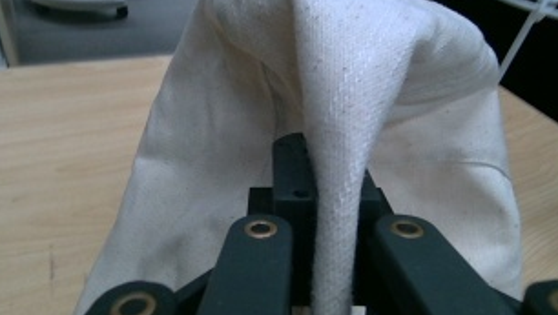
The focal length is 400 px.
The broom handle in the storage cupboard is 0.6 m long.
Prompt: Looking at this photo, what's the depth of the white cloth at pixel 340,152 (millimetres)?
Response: 86 millimetres

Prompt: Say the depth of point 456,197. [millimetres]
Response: 171 millimetres

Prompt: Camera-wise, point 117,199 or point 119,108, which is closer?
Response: point 117,199

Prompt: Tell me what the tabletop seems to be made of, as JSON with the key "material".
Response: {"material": "wood"}

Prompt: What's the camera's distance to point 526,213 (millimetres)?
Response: 413 millimetres

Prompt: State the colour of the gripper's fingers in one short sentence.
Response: The gripper's fingers are black.

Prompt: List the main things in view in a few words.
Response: Cloth, gripper, table, floor

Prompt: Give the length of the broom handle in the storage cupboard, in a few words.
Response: 0.6 m

